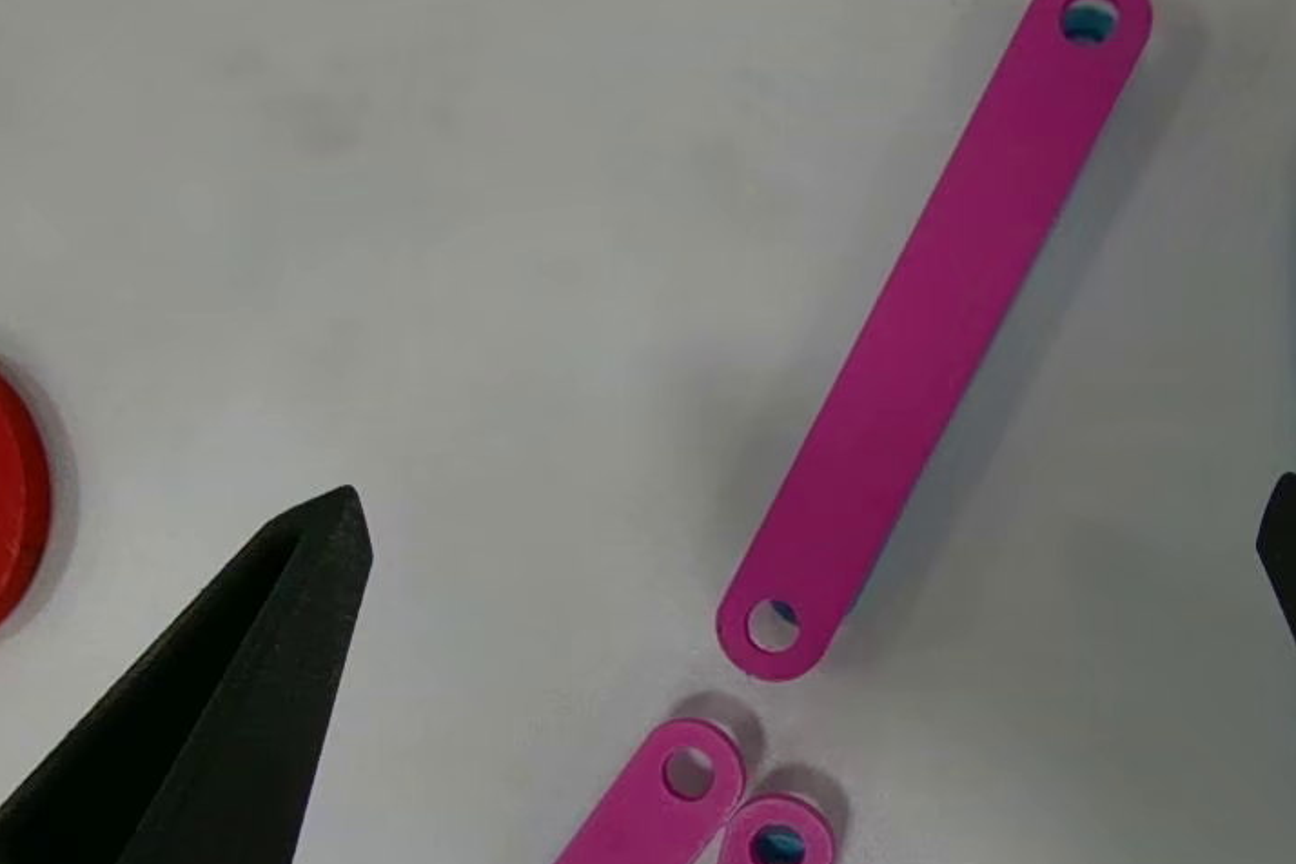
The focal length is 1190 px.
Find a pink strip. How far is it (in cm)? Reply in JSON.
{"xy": [933, 316], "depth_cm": 19.9}
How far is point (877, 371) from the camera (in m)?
0.201
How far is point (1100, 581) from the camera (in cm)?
20.6
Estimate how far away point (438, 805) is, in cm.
22.8
